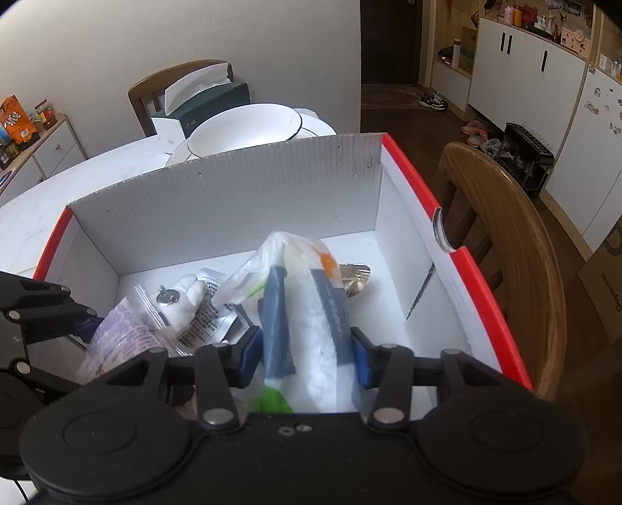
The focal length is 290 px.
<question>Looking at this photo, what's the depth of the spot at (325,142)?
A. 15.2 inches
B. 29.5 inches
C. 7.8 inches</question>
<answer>C. 7.8 inches</answer>
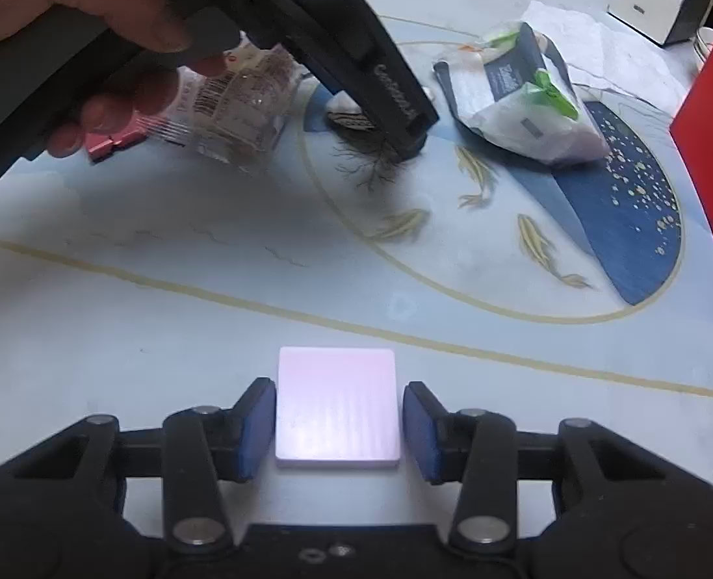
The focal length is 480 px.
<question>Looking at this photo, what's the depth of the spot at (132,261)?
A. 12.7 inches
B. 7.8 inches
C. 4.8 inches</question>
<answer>B. 7.8 inches</answer>
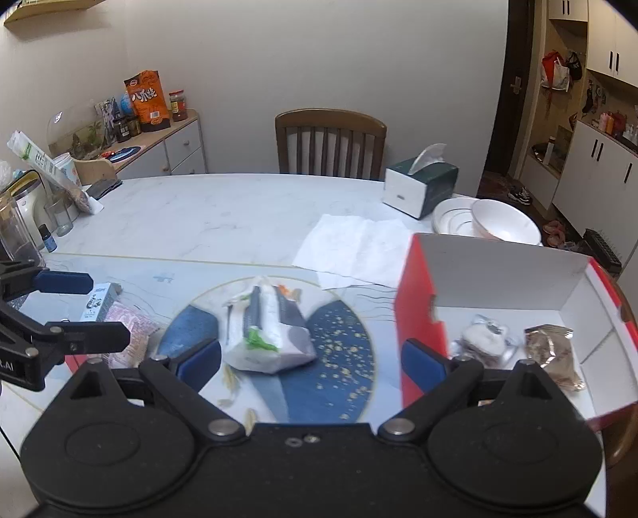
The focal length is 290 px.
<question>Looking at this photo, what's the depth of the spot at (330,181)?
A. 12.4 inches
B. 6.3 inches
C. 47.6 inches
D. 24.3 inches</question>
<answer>D. 24.3 inches</answer>
